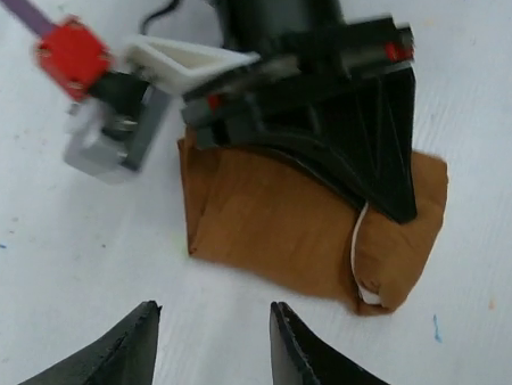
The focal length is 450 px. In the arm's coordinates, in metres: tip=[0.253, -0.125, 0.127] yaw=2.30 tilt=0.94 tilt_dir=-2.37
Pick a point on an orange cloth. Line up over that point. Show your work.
Orange cloth: at (259, 219)
Spot straight below the gripper: (235, 295)
Error right in the picture ≈ 0.015 m
Error up in the picture ≈ 0.043 m
Picture right, in the arm's axes = (cos(yaw), sin(yaw)) = (cos(2.30), sin(2.30)) = (-0.666, 0.746)
Picture up, in the arm's axes = (-sin(yaw), cos(yaw)) = (-0.746, -0.666)
Move = error right · picture right + error up · picture up = 0.015 · (-0.666, 0.746) + 0.043 · (-0.746, -0.666) = (-0.042, -0.017) m
Target = tip + move = (0.253, -0.125) + (-0.042, -0.017) = (0.211, -0.142) m
Length of the move = √((-0.042)² + (-0.017)²) = 0.045 m
Lined up already (within 0.02 m)? 0.045 ≥ 0.02, so no
